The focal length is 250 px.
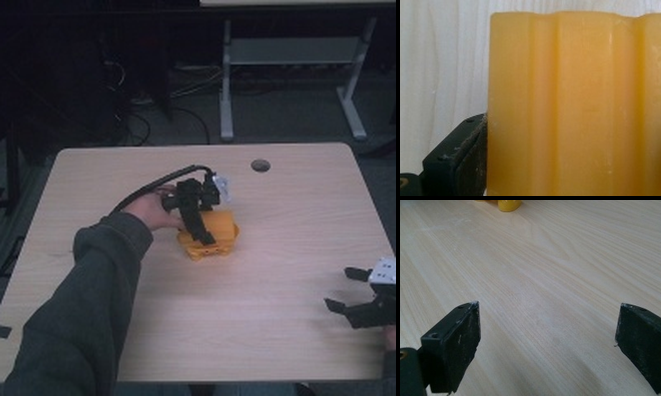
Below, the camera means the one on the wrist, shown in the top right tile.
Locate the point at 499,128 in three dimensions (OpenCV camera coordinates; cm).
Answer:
(-0.9, 1.0, 7.8)

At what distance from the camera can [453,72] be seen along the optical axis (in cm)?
18.5

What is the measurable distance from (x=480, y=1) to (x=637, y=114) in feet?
0.504

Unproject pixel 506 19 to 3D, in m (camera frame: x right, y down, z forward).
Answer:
(-0.007, -0.024, 0.079)

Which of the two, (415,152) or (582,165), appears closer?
(582,165)

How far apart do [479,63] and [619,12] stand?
10.8 centimetres

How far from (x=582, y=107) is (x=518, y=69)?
2.3cm

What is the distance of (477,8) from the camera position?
0.187m

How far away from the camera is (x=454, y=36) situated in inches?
7.39

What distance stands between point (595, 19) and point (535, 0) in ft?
0.381

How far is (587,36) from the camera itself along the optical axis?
0.075 metres

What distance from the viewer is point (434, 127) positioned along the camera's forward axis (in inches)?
7.24

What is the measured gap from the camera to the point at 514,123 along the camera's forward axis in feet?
0.251

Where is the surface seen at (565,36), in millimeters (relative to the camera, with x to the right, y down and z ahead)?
(11, -19, 75)

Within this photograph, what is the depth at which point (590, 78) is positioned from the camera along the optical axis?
7.3 centimetres

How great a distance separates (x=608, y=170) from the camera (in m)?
0.071

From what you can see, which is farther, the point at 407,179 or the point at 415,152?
the point at 415,152

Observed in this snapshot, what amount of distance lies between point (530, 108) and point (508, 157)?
17 mm

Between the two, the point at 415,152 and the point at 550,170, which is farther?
the point at 415,152

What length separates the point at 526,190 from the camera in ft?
0.243

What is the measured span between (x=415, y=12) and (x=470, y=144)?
6.07 inches
